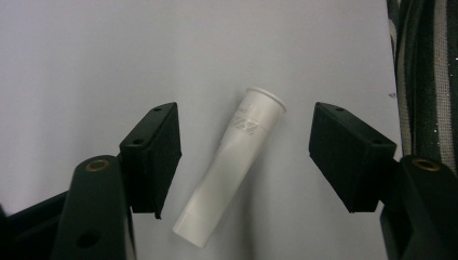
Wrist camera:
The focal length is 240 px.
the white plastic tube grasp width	0.8 inches
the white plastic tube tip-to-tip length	3.5 inches
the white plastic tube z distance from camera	5.1 inches
